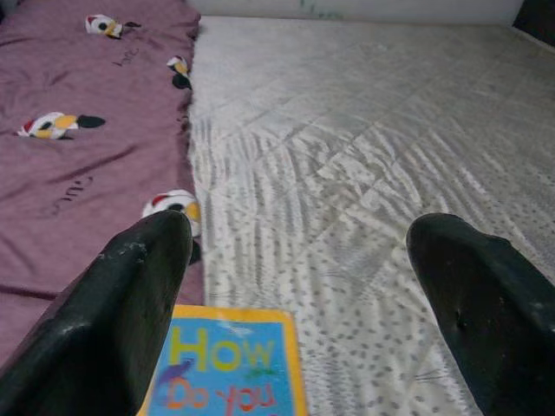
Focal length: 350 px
I want to know how far the point at column 324, row 241 is from the camera.
1: 520cm
2: 238cm
3: 50cm
4: 109cm
3
what's the real distance the point at column 320, row 386 to the point at column 256, row 139
1: 25cm
2: 45cm
3: 81cm
4: 14cm
2
Who's farther from the camera here, the point at column 320, row 386 or the point at column 256, row 139?
1: the point at column 256, row 139
2: the point at column 320, row 386
1
What's the depth to the point at column 267, row 278?
1: 45cm
2: 11cm
3: 22cm
4: 5cm
1
